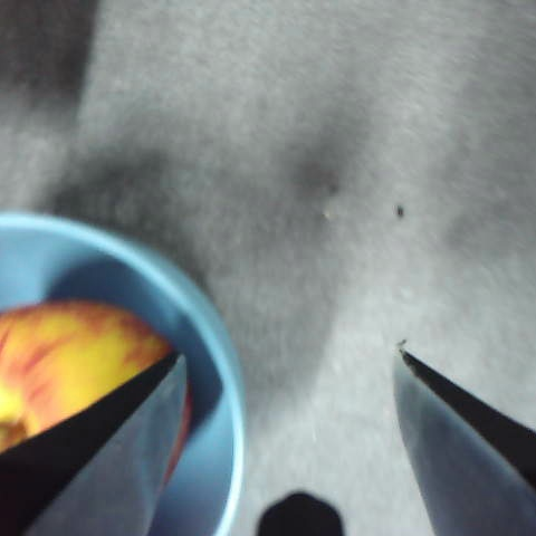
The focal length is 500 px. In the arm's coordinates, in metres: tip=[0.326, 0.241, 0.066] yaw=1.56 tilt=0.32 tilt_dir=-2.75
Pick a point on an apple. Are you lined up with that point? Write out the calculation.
Apple: pixel (39, 356)
Spot straight below the gripper: (309, 326)
Error right in the picture ≈ -0.065 m
Error up in the picture ≈ 0.001 m
Picture right, in the arm's axes = (cos(yaw), sin(yaw)) = (cos(1.56), sin(1.56)) = (0.011, 1.000)
Picture up, in the arm's axes = (-sin(yaw), cos(yaw)) = (-1.000, 0.011)
Move = error right · picture right + error up · picture up = -0.065 · (0.011, 1.000) + 0.001 · (-1.000, 0.011) = (-0.002, -0.065) m
New position = tip + move = (0.326, 0.241) + (-0.002, -0.065) = (0.324, 0.176) m
Length of the move = √((-0.002)² + (-0.065)²) = 0.065 m
Lined up (within 0.02 m)? 0.065 ≥ 0.02, so no
